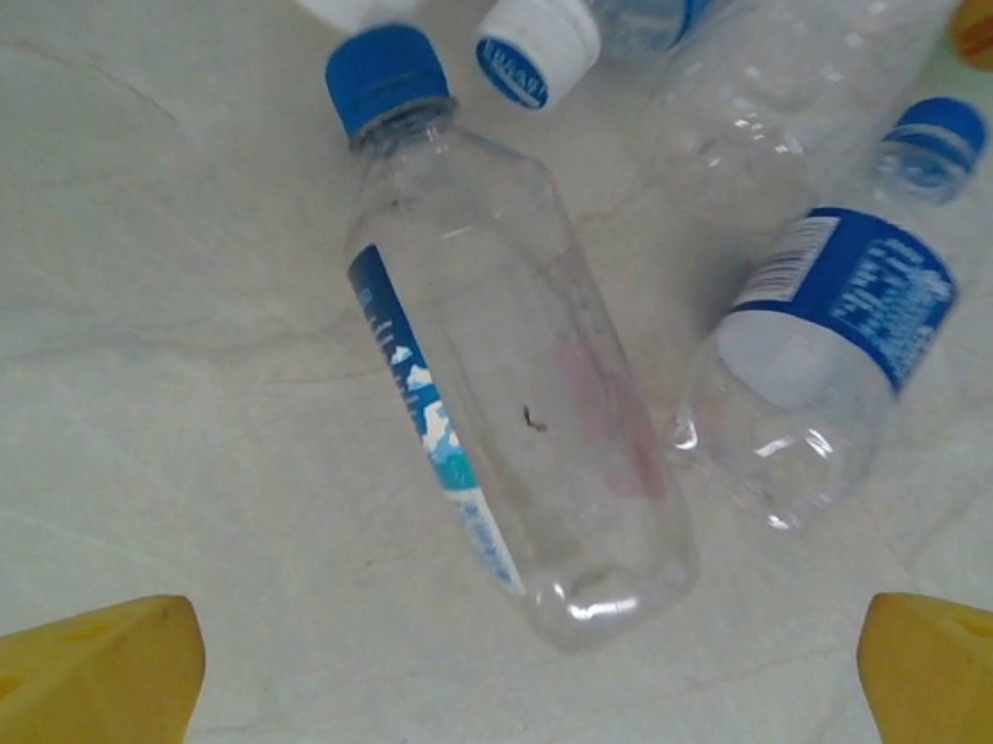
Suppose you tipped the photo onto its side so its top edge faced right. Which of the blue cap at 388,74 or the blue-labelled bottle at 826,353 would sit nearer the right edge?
the blue cap
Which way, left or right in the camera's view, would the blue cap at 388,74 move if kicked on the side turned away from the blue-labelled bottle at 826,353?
right
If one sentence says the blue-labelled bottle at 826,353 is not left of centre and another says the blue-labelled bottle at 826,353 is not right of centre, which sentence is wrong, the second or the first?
the second
